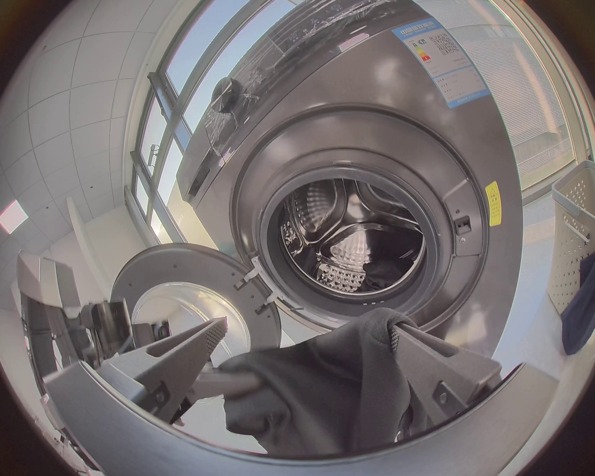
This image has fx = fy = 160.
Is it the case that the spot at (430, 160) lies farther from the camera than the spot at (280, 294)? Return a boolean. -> false
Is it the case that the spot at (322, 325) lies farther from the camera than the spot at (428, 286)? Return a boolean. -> true
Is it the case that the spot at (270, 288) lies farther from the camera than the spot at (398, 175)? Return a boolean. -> true
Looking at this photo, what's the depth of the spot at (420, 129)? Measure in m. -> 0.126
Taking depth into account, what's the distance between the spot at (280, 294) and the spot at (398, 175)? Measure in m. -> 0.345
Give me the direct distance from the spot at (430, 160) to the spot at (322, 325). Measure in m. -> 0.402
